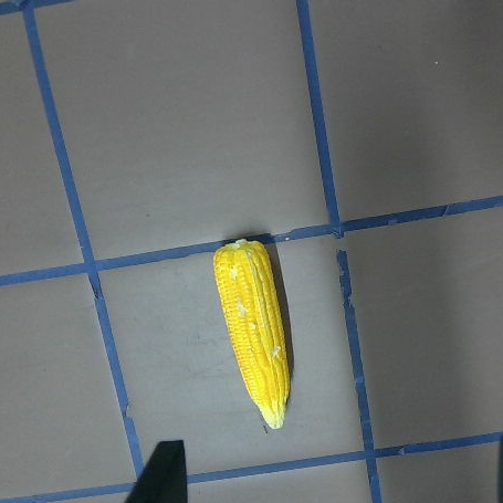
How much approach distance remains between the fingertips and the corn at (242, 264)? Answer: That'd be 0.29m.
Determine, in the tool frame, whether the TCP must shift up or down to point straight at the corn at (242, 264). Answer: You'd move up.
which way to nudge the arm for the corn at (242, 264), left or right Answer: Left, judging by the image.
